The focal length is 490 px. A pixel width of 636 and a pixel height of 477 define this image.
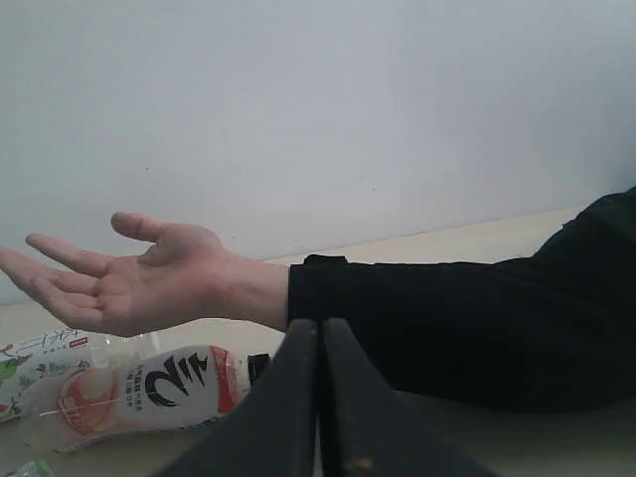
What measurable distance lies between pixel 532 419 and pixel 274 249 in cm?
41.9

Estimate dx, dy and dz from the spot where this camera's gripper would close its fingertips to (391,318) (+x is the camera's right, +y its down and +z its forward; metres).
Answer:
(0.047, 0.030, 0.183)

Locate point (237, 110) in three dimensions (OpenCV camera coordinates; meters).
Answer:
(-0.102, -0.138, 0.629)

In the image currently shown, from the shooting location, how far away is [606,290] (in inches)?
11.82

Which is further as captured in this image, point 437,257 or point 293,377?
point 437,257

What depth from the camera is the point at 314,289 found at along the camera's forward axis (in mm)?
306

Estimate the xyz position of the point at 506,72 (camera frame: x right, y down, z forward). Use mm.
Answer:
(239, -184, 620)

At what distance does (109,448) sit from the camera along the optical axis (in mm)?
421

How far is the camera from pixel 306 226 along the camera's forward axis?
0.699 metres

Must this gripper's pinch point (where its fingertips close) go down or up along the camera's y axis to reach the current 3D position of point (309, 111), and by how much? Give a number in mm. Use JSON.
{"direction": "up", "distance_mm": 170}

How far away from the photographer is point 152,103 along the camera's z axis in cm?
62.2

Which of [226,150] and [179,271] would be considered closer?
[179,271]

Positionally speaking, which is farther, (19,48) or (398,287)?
(19,48)

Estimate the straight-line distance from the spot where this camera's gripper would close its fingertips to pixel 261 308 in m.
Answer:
0.187

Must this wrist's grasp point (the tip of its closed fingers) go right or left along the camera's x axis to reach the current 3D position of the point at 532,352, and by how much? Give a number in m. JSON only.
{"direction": "right", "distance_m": 0.131}

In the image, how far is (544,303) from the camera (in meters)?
0.305

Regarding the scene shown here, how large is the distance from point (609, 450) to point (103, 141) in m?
0.622

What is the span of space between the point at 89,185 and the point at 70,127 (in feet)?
0.260

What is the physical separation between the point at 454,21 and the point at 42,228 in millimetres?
610

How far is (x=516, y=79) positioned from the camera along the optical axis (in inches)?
24.60

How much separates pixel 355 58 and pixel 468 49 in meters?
0.140

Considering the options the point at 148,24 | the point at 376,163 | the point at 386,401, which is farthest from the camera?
the point at 376,163

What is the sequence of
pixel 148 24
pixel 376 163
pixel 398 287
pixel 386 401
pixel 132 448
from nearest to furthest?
pixel 386 401
pixel 398 287
pixel 132 448
pixel 148 24
pixel 376 163

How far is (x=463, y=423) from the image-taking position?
38.2 cm

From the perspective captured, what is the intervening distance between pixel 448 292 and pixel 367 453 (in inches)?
10.14

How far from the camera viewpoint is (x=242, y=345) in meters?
0.527

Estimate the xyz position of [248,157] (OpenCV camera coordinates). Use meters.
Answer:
(-0.090, -0.082, 0.655)
